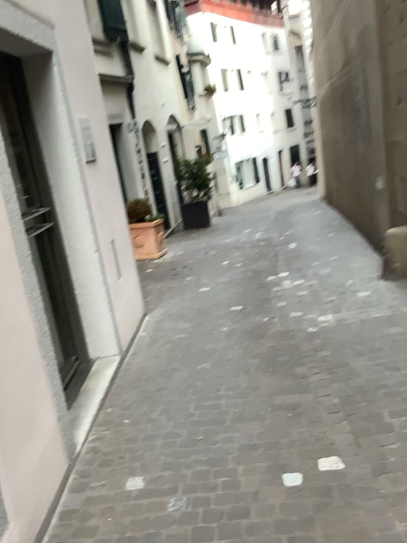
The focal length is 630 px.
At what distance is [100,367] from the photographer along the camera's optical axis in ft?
13.8

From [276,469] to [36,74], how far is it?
2.82m

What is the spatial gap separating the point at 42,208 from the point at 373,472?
2.67 metres

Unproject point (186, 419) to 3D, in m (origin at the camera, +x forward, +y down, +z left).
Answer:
(3.36, 0.80, 0.09)

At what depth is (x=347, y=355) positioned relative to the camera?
3956 millimetres

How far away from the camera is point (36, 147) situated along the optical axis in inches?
162

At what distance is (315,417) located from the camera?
320cm

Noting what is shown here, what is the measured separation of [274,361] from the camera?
4.04 meters

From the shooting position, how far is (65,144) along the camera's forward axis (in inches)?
163

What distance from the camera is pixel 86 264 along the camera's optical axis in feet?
13.9

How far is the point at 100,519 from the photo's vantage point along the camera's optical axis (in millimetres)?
2526

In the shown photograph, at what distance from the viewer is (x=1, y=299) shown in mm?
2446

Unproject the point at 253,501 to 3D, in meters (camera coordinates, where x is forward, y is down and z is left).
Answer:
(2.51, 0.93, -0.20)

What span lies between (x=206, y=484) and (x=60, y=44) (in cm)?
300

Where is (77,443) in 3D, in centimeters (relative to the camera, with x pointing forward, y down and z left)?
(315, 87, 63)
